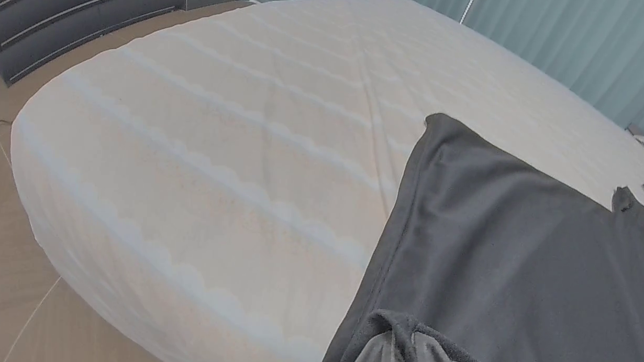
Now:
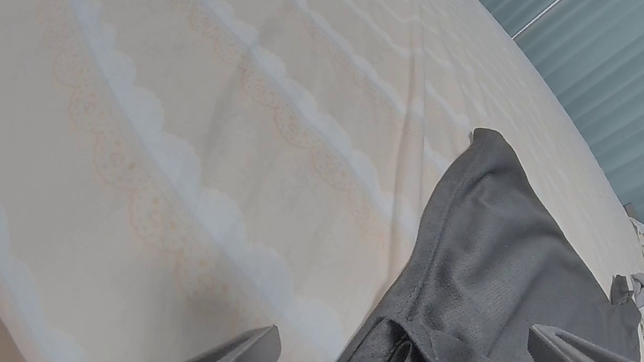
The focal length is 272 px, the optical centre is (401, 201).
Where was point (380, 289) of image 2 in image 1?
[384, 227]
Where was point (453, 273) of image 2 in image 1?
[428, 206]
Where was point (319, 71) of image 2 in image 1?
[308, 122]
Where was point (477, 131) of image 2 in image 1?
[427, 118]
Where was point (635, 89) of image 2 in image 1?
[588, 17]
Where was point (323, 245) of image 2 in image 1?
[343, 211]
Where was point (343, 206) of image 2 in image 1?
[348, 190]
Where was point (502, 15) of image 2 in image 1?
[443, 5]
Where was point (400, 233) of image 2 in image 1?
[388, 195]
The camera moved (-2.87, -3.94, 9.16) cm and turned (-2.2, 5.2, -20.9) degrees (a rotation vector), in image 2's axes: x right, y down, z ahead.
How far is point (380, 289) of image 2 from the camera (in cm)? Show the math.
In image 1: (384, 227)
Lens distortion: small
Corrected for the turn = (384, 227) rotated by (2.2, -5.2, 20.9) degrees = (353, 205)
Disparity in y = 205 - 289 = -84 px
Pixels from centre = 205 - 201 = 4 px
Depth = (focal length · move down - pixels from centre · move ahead) / disparity = (272 · (-3.94) - 4 · 9.16) / (-84) = (-1071.68 - 36.64) / (-84) = -1108.32 / (-84) = 13.2 cm
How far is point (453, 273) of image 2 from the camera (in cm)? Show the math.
In image 1: (428, 206)
Lens distortion: small
Corrected for the turn = (428, 206) rotated by (2.2, -5.2, 20.9) degrees = (402, 201)
Disparity in y = 201 - 273 = -72 px
Pixels from centre = 201 - 201 = 0 px
Depth = (focal length · move down - pixels from centre · move ahead) / disparity = (272 · (-3.94) - 0 · 9.16) / (-72) = (-1071.68 - 0) / (-72) = -1071.68 / (-72) = 14.9 cm
